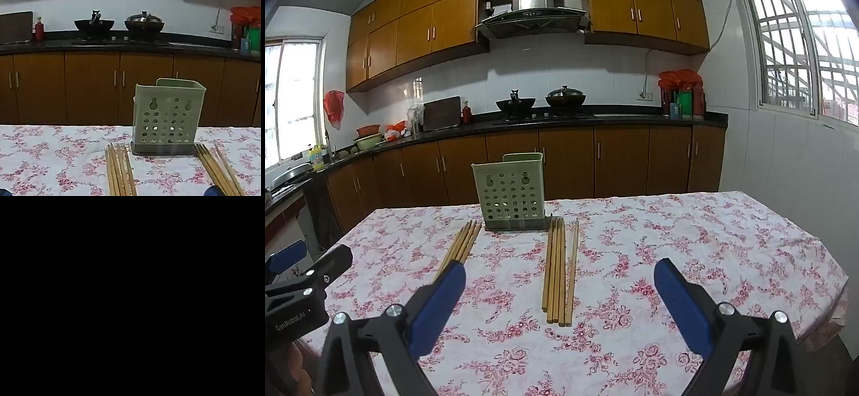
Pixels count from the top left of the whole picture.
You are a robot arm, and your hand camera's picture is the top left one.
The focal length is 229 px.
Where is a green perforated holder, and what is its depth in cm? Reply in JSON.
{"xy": [166, 117], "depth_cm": 42.7}
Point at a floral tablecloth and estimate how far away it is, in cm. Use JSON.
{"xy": [36, 180], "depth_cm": 36.9}
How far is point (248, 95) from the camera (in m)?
1.626
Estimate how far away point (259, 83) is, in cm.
158.3
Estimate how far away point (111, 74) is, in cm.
156.7
